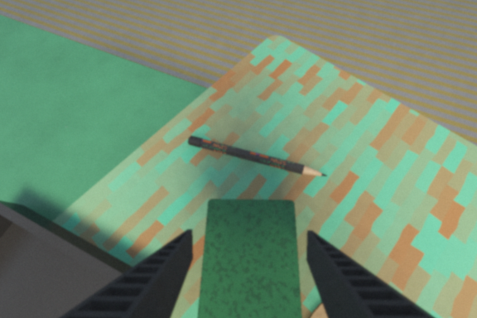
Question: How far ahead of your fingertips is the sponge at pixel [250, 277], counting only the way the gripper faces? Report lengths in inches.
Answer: 0.6 in

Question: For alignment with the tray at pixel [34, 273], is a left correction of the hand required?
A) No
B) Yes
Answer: B

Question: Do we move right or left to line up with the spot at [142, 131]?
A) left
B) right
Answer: A

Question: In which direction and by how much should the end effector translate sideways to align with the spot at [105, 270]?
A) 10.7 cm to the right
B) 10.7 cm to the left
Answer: B

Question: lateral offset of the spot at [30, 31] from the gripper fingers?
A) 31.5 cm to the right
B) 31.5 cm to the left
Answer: B

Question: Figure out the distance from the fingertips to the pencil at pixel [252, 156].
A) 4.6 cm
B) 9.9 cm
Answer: B

